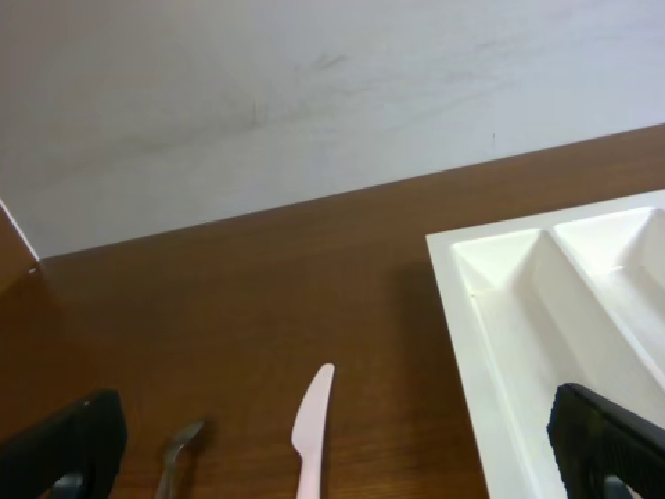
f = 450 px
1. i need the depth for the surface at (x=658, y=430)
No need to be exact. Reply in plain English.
The surface at (x=658, y=430) appears at a camera distance of 0.07 meters.
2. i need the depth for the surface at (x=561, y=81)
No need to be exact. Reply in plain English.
The surface at (x=561, y=81) appears at a camera distance of 0.53 meters.
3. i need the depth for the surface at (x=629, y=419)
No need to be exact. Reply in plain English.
The surface at (x=629, y=419) appears at a camera distance of 0.07 meters.
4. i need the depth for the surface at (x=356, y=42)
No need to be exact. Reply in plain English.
The surface at (x=356, y=42) appears at a camera distance of 0.52 meters.
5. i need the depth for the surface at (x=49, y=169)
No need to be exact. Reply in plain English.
The surface at (x=49, y=169) appears at a camera distance of 0.61 meters.
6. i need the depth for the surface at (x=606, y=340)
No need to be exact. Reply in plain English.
The surface at (x=606, y=340) appears at a camera distance of 0.26 meters.
